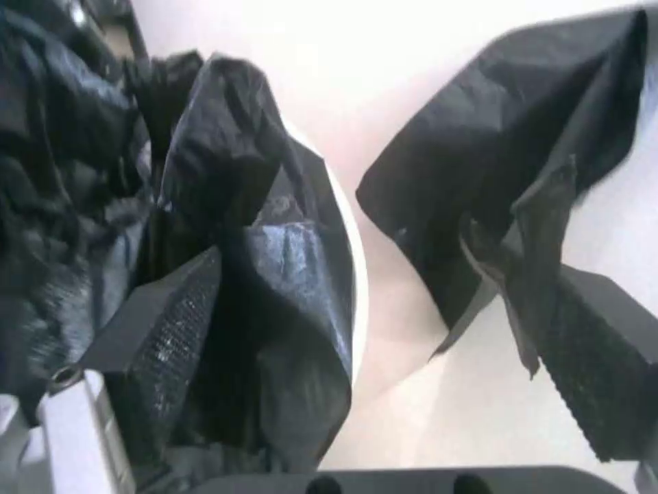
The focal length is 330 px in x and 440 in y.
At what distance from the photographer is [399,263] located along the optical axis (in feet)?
1.561

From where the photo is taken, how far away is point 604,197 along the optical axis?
0.300m

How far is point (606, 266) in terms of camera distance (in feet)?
0.983

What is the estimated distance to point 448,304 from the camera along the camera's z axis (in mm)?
409

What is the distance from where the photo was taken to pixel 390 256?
1.590 ft
